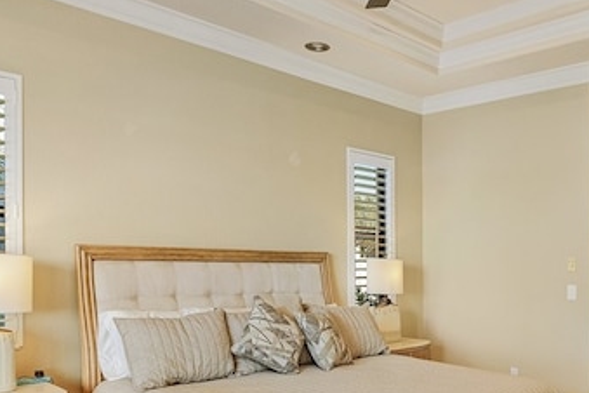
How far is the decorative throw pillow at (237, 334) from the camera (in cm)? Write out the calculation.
Edge pixels: (240, 308), (251, 375)
Real span ≈ 40.3 cm
Span in the image = √((251 - 240)² + (375 - 308)²) = 68 px
Focal length ≈ 590 px
Depth = focal length · real span / span in the image = 590 · 40.3 / 68 = 349.7 cm
